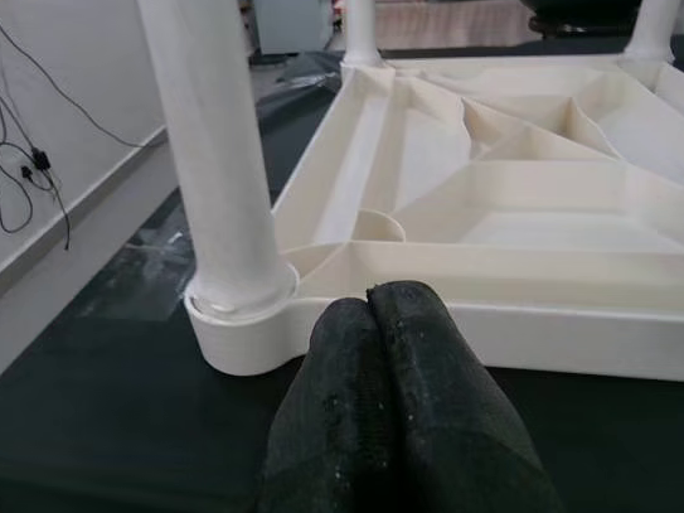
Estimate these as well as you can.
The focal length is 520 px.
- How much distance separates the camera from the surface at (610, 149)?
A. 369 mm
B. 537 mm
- A.
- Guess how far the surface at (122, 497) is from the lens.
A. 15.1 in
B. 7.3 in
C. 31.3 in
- B.
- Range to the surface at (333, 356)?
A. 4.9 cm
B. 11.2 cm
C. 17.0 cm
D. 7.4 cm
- D.
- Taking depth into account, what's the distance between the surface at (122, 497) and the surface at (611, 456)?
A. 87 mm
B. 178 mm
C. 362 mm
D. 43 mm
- B.
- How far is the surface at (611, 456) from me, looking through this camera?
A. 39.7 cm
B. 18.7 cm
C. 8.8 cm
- B.
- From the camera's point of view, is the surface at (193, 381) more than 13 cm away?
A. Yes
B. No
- A.
